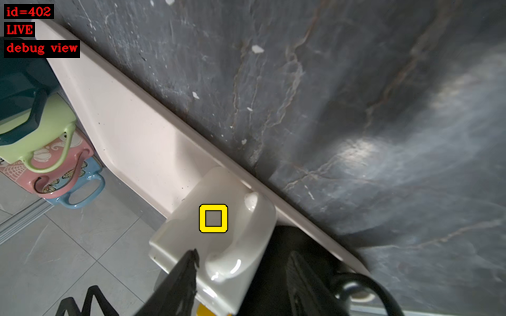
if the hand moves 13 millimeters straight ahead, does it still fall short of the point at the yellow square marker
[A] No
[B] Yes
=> B
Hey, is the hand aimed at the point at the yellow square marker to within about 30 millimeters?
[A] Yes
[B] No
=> A
